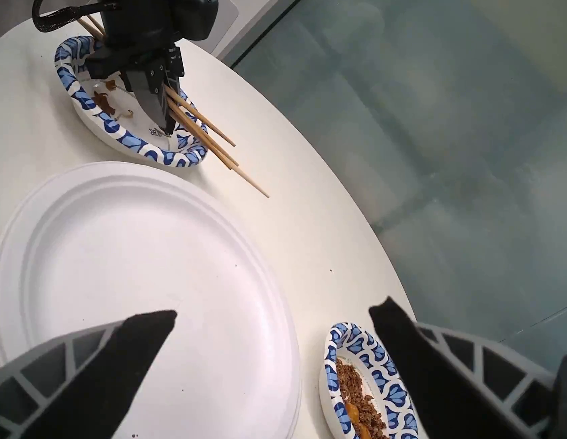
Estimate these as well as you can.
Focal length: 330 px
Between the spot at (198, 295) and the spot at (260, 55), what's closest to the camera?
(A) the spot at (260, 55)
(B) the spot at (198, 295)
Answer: B
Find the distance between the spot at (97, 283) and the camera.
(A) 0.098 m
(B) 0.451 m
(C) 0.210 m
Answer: C
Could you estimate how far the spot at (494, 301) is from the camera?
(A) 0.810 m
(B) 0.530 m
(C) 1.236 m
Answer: A
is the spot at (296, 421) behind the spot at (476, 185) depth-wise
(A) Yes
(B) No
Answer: B
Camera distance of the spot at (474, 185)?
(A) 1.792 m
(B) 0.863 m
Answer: B
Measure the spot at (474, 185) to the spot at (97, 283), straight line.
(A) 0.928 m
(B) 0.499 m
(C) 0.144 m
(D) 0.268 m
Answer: A
